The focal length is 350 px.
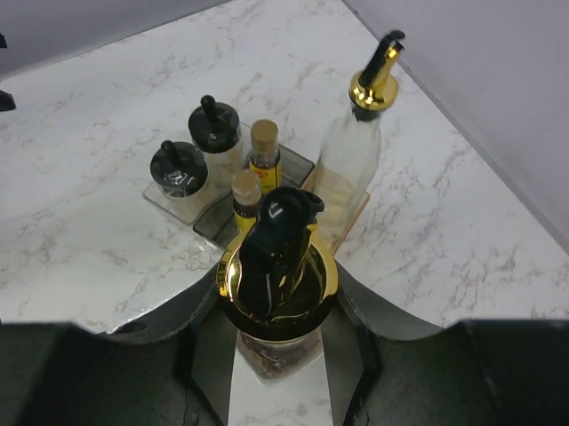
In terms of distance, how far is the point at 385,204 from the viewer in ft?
1.653

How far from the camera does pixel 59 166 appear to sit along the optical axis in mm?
519

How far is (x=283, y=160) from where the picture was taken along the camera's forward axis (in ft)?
1.522

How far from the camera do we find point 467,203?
19.95 inches

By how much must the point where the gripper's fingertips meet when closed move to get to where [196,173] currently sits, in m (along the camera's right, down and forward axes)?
(-0.095, -0.066, 0.240)

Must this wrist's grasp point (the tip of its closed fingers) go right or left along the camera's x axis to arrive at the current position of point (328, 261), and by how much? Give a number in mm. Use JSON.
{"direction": "right", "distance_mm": 18}

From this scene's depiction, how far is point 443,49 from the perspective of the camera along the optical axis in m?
0.541

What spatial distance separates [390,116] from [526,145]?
0.649 feet

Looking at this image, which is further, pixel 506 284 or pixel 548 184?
pixel 548 184

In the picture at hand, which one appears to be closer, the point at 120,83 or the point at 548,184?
the point at 548,184

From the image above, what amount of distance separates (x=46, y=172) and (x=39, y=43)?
29.3 centimetres

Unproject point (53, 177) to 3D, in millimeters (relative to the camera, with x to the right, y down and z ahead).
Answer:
(-341, -53, 512)

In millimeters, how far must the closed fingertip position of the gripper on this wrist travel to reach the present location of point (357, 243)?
348

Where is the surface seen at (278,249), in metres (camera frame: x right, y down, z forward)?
(-0.001, 0.010, 0.100)

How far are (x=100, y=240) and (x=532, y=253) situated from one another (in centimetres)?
59.9

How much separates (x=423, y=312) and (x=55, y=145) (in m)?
0.590

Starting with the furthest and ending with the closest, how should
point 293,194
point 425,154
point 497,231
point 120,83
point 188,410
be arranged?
point 120,83, point 425,154, point 497,231, point 293,194, point 188,410

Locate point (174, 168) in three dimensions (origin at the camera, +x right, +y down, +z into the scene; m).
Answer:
(-0.121, -0.051, 0.389)

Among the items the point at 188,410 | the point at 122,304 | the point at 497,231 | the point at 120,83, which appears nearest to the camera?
the point at 188,410

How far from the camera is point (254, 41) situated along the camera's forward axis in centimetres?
62.5

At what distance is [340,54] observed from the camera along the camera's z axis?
61.7 cm

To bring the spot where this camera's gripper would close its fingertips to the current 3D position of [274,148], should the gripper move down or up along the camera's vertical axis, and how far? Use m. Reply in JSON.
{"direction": "up", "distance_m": 0.091}

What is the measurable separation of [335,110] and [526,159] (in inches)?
11.50

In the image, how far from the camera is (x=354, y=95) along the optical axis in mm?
250

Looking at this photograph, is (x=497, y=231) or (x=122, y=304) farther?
(x=497, y=231)

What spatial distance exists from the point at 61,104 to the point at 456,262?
65.5 cm

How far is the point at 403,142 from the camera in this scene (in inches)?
21.51
